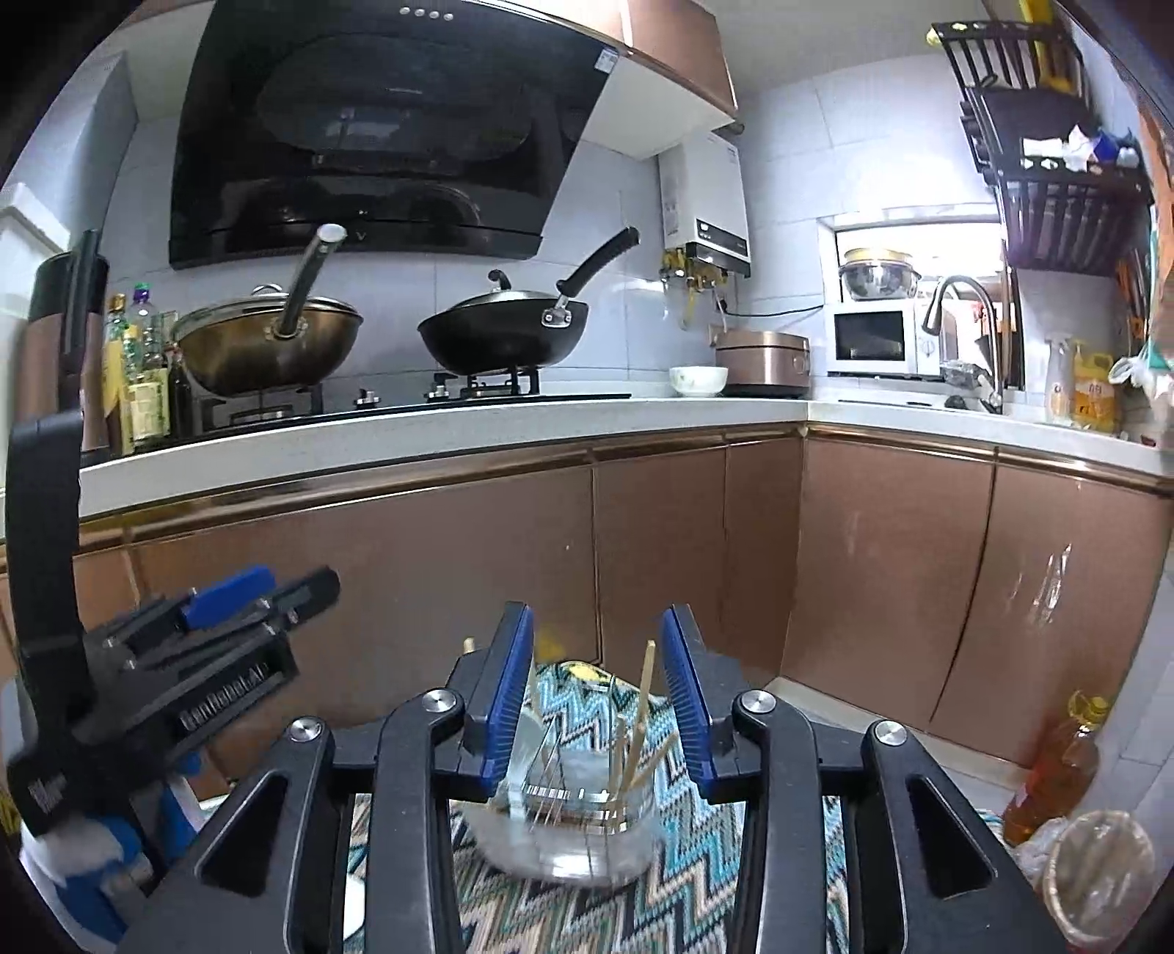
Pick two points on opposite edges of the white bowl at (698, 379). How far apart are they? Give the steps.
Real size ≈ 16.5 cm
Edge pixels: (670, 381), (726, 381)
Size in pixels = 726 − 670 = 56 px
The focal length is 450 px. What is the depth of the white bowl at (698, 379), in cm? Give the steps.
Depth = focal length × real size / size in pixels = 450 × 16.5 / 56 = 132.6 cm
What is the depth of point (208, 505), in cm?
30.4
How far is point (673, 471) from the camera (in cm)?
68.3
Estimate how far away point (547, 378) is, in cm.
117.4
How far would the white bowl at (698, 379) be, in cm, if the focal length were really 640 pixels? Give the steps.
Depth = focal length × real size / size in pixels = 640 × 16.5 / 56 = 188.6 cm
